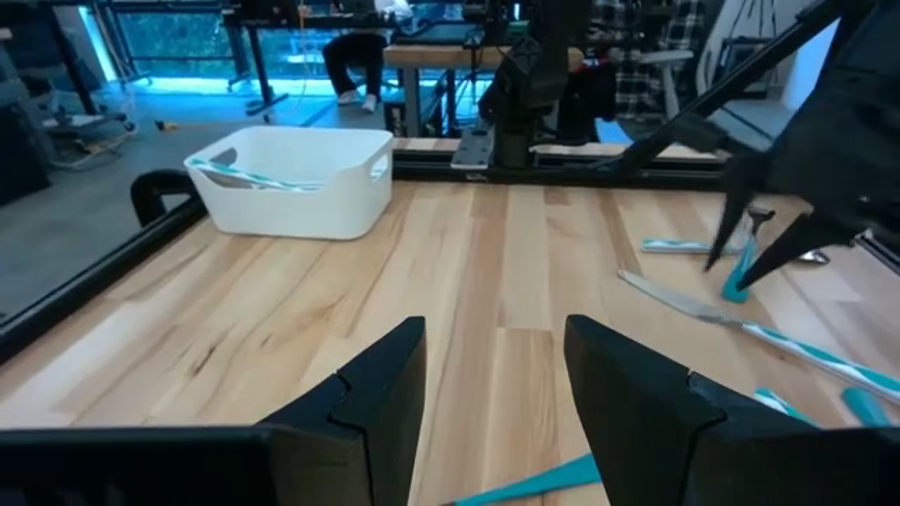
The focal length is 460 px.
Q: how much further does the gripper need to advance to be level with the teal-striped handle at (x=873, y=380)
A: 16.6 cm
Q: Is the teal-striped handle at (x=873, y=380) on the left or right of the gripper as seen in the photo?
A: right
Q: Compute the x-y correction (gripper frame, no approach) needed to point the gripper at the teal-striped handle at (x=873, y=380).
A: right 27.6 cm and down 12.9 cm
